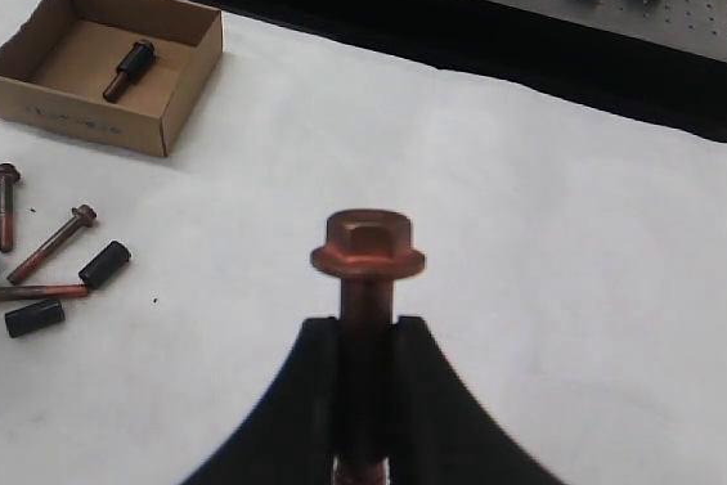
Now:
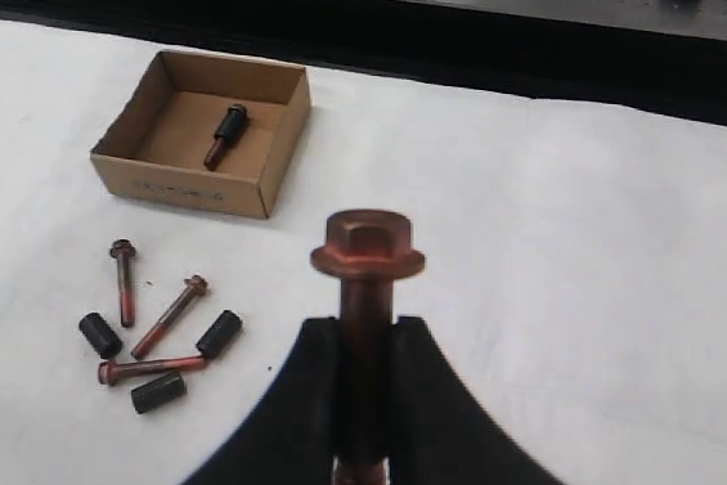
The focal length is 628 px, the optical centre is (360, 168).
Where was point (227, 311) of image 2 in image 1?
[114, 243]
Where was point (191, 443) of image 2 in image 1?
[65, 369]
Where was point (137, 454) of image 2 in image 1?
[5, 378]
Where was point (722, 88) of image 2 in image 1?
[610, 78]
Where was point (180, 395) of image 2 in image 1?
[58, 322]
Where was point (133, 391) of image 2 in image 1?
[7, 315]
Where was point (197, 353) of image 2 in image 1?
[79, 281]
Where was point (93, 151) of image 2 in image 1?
out of view
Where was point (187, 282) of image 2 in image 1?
[74, 211]
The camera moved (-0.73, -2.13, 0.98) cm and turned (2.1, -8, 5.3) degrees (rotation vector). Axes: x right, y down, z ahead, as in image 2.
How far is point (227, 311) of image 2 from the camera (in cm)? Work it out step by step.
Same point in image 1: (114, 243)
Lens distortion: small
Without the rotation = (114, 243) rotated by (-2.1, 8, -5.3) degrees = (218, 280)
Shift in y = 280 - 311 = -31 px
Pixels from centre = 280 - 168 = 112 px
Depth = (focal length × move down - pixels from centre × move ahead) / shift = (628 × (-2.13) - 112 × 0.98) / (-31) = (-1337.64 - 109.76) / (-31) = -1447.4 / (-31) = 46.7 cm
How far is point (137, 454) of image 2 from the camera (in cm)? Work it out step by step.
Same point in image 1: (5, 378)
Lens distortion: small
Without the rotation = (5, 378) rotated by (-2.1, 8, -5.3) degrees = (129, 416)
Shift in y = 416 - 454 = -38 px
Pixels from centre = 416 - 168 = 248 px
Depth = (focal length × move down - pixels from centre × move ahead) / shift = (628 × (-2.13) - 248 × 0.98) / (-38) = (-1337.64 - 243.04) / (-38) = -1580.68 / (-38) = 41.6 cm
